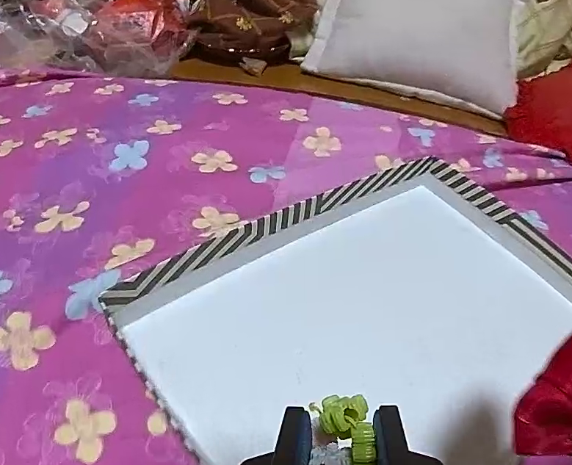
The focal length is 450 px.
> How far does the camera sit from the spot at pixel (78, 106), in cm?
Somewhere near 51.8 cm.
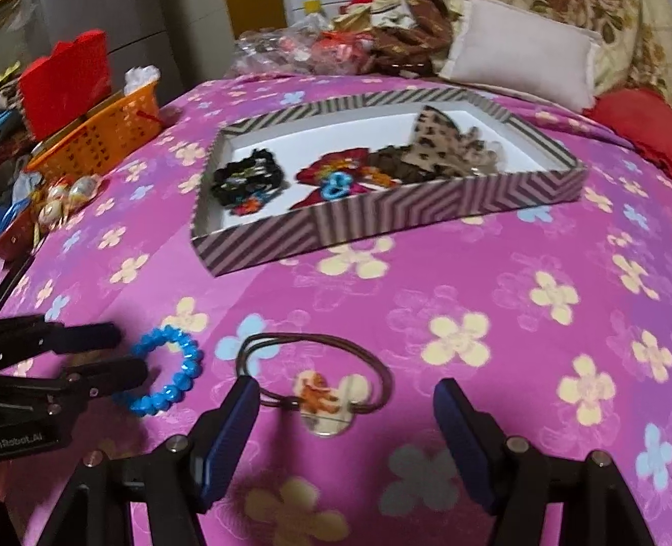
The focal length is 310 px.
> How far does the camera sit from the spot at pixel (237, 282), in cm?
Somewhere near 20.0 cm.
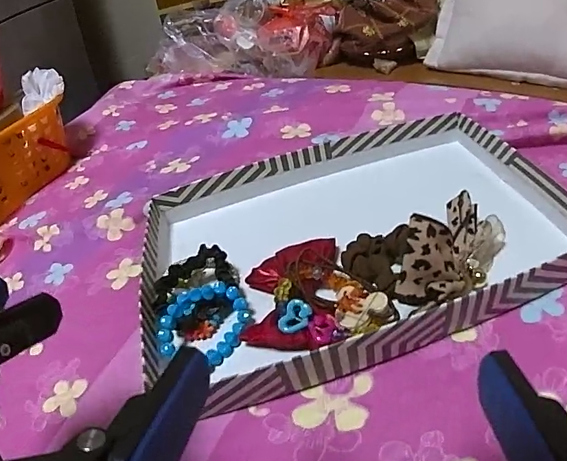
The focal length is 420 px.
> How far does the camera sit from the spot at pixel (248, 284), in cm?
Somewhere near 31.3 cm.
